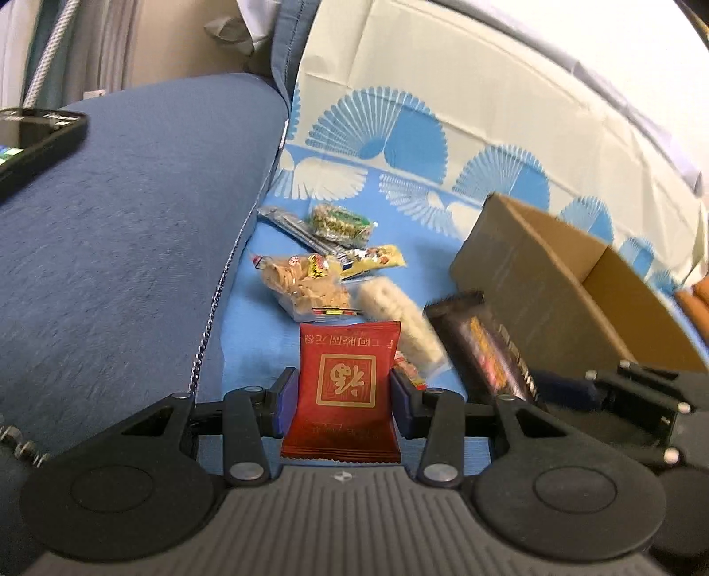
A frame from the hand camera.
Question: Tell me if the spot at (286, 101) is nearer to the camera than 96 cm. Reply YES or NO.
Answer: YES.

Question: Am I right that the spot at (489, 414) is closer to the camera than the spot at (199, 248), or not? Reply YES or NO.
Answer: YES.

Question: Report the depth value at the spot at (300, 209). Tell me briefly.
Answer: Roughly 47.0 cm.

Question: I'd like the distance from the camera to the spot at (303, 101). Tell me briefly.
Answer: The camera is 51.4 cm from the spot at (303, 101).

